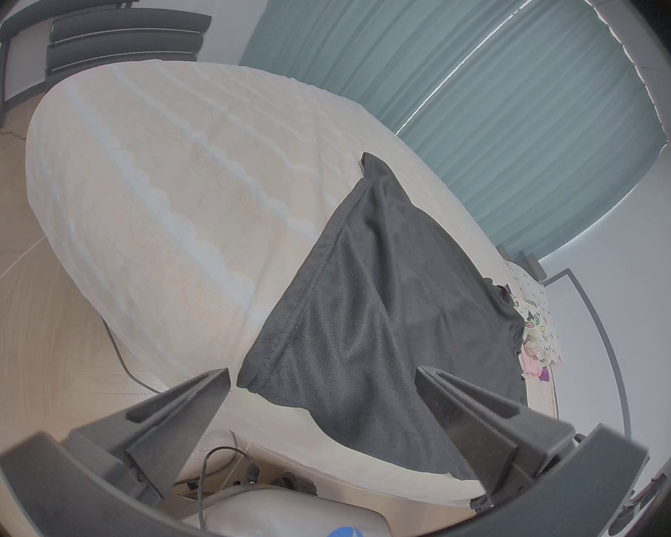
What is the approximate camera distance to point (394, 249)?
0.713 feet

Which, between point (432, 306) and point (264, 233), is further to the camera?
point (432, 306)

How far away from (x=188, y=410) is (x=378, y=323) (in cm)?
12.9

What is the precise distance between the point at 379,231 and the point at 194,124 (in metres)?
0.233

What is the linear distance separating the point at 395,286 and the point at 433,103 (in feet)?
5.540

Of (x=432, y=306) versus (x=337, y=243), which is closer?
(x=337, y=243)

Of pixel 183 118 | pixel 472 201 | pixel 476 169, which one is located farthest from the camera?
pixel 472 201

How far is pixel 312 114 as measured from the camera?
372mm

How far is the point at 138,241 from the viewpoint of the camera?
9.0 cm

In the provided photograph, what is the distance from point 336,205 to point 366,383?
176 millimetres

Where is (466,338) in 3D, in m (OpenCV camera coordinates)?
(0.176, 0.092, 0.237)

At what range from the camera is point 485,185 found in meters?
1.348

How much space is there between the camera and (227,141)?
0.558 feet

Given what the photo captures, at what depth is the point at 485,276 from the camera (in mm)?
526

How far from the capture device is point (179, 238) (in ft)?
0.340

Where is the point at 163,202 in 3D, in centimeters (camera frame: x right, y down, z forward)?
(-11.4, -4.5, 10.5)

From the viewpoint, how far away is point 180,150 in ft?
0.426

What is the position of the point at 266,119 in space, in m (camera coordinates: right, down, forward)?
(-0.098, -0.221, 0.247)

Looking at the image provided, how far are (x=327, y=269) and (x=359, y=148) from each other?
14.53 inches

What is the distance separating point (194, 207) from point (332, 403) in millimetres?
157

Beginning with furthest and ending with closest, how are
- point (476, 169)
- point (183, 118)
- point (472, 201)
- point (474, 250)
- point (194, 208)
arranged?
point (472, 201)
point (476, 169)
point (474, 250)
point (183, 118)
point (194, 208)

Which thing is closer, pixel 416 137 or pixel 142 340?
pixel 142 340

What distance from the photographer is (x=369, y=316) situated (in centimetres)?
14.8
